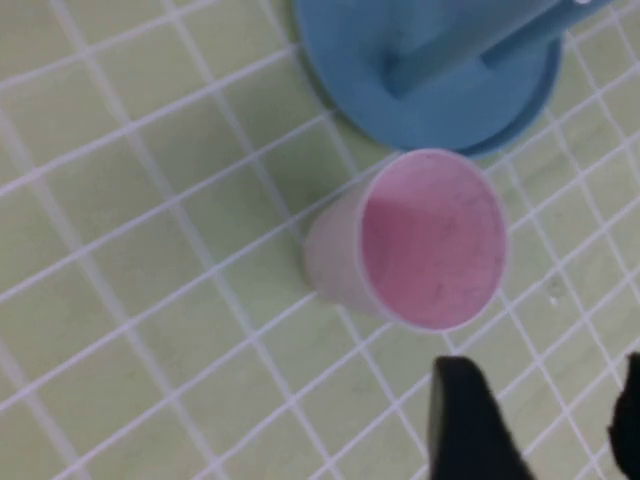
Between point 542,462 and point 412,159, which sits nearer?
point 412,159

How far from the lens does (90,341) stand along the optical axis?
274mm

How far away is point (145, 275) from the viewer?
28.8 cm

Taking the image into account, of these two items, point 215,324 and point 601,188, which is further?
point 601,188

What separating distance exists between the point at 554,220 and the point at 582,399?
11.4cm

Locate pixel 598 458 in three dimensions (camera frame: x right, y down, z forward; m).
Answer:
(0.178, 0.133, 0.385)

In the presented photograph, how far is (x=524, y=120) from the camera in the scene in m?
0.384

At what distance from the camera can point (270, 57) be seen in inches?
12.93

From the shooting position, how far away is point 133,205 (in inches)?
11.46

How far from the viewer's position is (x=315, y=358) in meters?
0.314

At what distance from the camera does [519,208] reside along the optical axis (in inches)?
15.08

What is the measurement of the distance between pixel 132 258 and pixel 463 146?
207 mm

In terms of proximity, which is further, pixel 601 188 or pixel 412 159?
pixel 601 188

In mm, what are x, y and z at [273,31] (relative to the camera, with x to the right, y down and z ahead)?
(-23, -119, 333)

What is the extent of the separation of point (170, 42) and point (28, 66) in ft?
0.224

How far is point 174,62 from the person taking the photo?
30.9cm

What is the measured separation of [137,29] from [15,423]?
19.2cm

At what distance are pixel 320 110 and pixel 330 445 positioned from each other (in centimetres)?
18.2

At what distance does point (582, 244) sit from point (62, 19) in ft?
1.090

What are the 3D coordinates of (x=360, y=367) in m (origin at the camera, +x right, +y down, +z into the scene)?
(0.024, 0.064, 0.324)

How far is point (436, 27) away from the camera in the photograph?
0.365 metres
